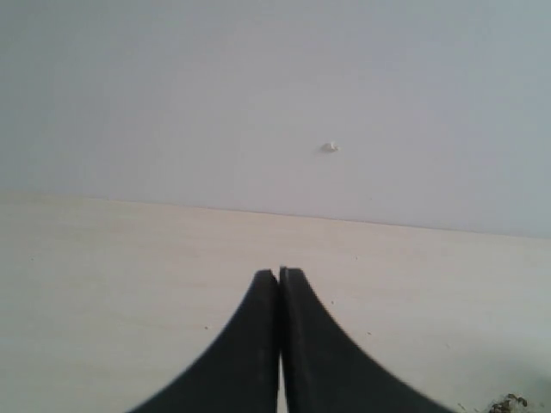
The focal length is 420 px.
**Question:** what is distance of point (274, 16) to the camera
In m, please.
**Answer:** 0.568 metres

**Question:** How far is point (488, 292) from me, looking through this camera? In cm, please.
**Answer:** 57.2 centimetres

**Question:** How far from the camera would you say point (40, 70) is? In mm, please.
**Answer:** 578 millimetres

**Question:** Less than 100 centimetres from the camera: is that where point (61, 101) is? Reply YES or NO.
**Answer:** YES

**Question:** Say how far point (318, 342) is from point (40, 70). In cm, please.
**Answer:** 62.4 centimetres

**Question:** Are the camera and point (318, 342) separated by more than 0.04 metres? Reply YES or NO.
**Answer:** YES

